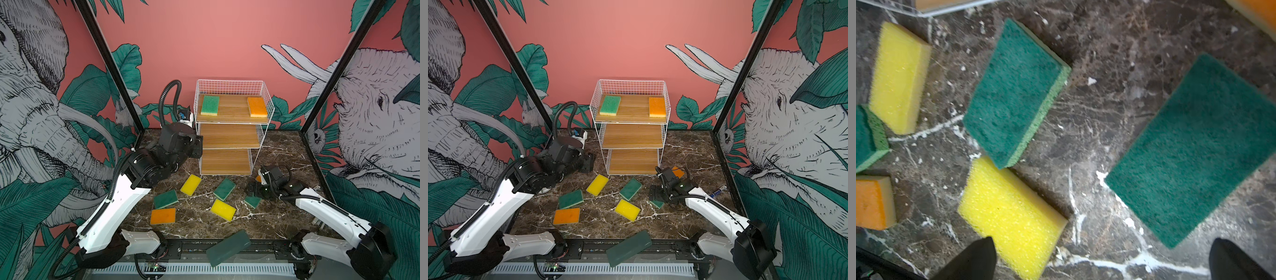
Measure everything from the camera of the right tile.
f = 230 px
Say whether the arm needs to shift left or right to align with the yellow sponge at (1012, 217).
Left
